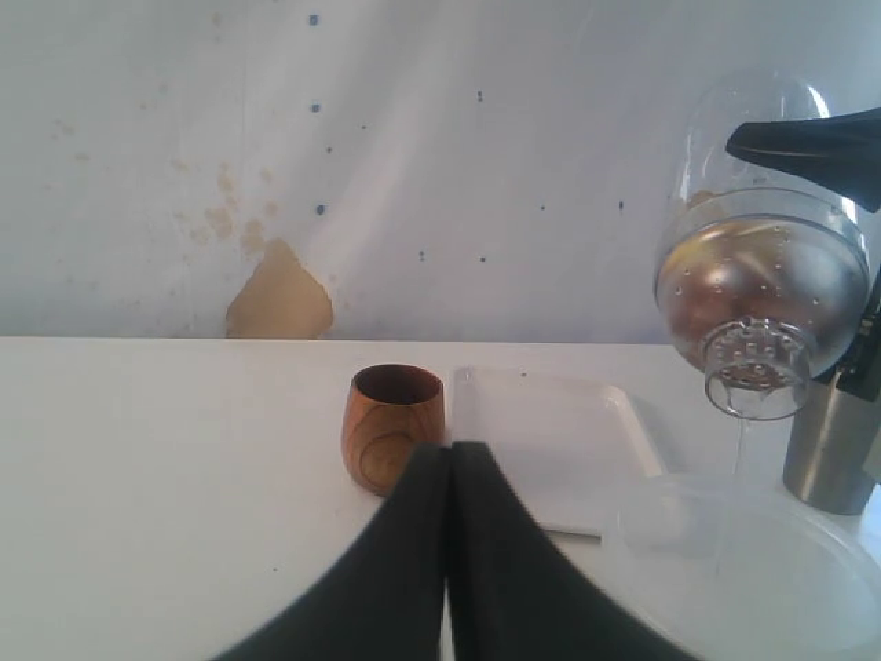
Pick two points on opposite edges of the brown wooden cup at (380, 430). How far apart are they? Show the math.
Real span ≈ 6.1 cm
Endpoints: (343, 430), (443, 430)
Span in the image = 443 − 343 = 100 px
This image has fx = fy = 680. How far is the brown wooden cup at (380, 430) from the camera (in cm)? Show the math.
Depth = focal length × real span / span in the image = 680 × 6.1 / 100 = 41.5 cm
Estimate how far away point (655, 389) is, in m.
0.599
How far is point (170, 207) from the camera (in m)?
0.581
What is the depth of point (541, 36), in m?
0.580
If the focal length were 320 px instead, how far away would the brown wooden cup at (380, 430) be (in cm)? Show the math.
Depth = focal length × real span / span in the image = 320 × 6.1 / 100 = 19.5 cm
